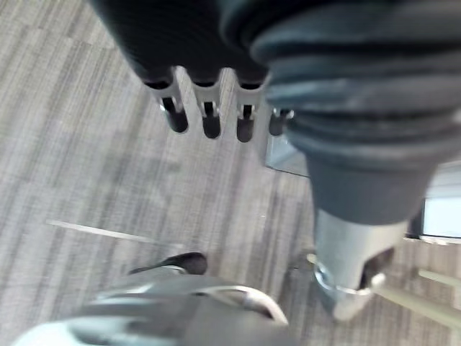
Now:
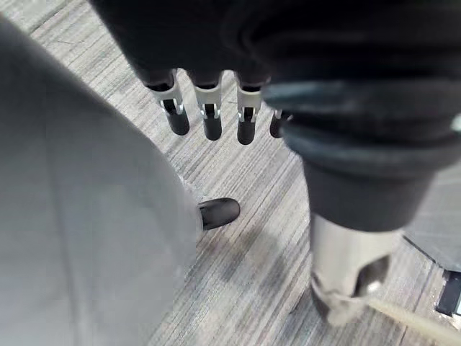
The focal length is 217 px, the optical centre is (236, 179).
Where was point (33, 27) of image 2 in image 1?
out of view
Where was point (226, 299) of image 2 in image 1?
hidden
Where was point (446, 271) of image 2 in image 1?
hidden
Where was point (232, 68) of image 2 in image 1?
on the gripper
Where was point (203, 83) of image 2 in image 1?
on the gripper
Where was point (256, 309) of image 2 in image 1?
hidden
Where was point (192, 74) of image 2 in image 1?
on the gripper
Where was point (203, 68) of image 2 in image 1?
on the gripper
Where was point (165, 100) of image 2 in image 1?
on the gripper
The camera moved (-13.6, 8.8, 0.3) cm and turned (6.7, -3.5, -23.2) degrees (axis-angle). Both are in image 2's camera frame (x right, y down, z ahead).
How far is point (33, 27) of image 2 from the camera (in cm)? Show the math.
Match in image 1: out of view, so can't triangulate
Estimated depth: about 55.9 cm
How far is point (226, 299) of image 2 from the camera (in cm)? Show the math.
Match in image 1: hidden, so can't triangulate
Estimated depth: about 49.8 cm
